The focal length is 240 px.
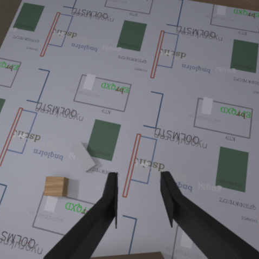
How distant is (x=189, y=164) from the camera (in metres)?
0.49

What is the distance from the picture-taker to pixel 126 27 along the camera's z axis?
599mm

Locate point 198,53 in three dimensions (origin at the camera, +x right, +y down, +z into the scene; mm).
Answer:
(167, -183, 573)

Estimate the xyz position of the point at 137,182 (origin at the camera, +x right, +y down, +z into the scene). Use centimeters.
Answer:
(1.6, 10.9, 48.6)

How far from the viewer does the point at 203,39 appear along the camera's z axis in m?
0.58

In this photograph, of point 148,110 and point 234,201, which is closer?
point 234,201

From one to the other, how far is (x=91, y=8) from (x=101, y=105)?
27.6cm

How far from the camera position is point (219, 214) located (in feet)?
1.53

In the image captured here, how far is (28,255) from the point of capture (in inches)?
17.64

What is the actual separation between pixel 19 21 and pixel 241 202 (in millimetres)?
678

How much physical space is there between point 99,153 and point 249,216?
324 mm

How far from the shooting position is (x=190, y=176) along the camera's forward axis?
48.8cm

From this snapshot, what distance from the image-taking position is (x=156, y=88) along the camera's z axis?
1.798 feet

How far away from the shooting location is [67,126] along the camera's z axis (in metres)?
0.52

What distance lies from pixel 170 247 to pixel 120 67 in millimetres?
402

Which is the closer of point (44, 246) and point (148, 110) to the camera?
point (44, 246)
